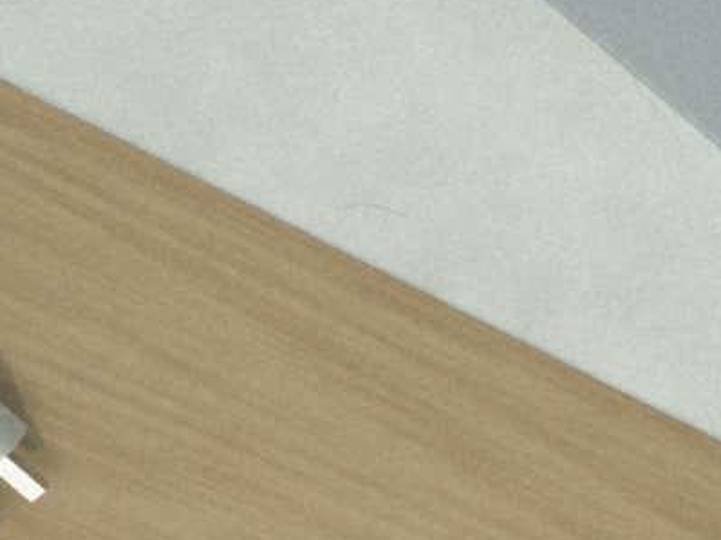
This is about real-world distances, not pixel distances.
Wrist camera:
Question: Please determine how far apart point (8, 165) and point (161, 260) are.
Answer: approximately 1.8in

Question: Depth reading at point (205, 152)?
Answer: approximately 7.9in

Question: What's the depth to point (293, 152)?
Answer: approximately 7.9in

